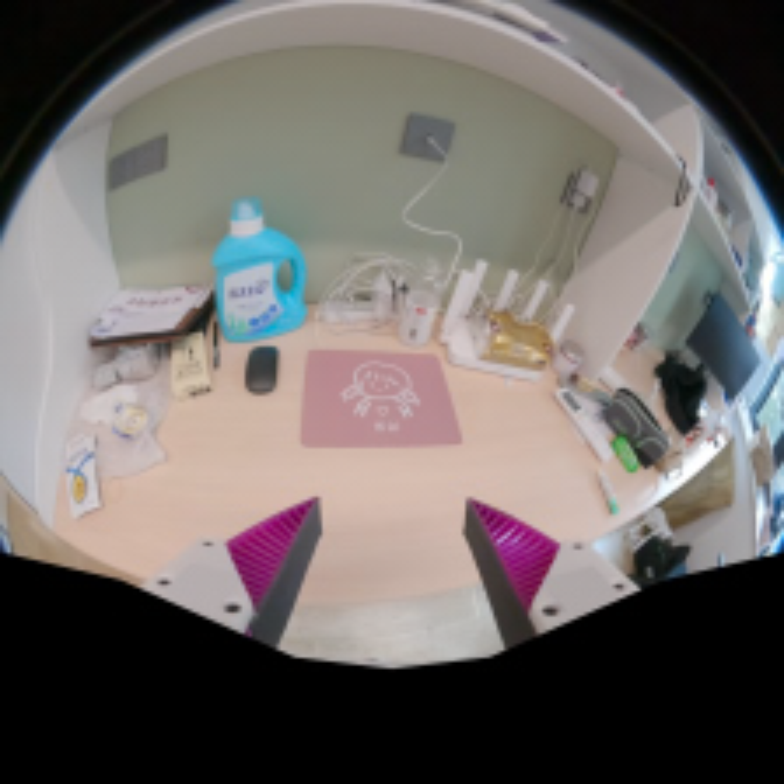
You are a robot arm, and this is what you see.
Query: What would you say the width of the mat @ [379, 397] is?
A: 487 mm
B: 259 mm
C: 1720 mm
D: 915 mm
Result: B
Query: Please tell me the depth of the mouse @ [260, 369] as seen from the camera.
A: 267 mm
B: 487 mm
Result: B
Query: What distance separates the table @ [211, 491] from the mat @ [379, 397]?
A: 316 mm
B: 1420 mm
C: 670 mm
D: 149 mm
Result: A
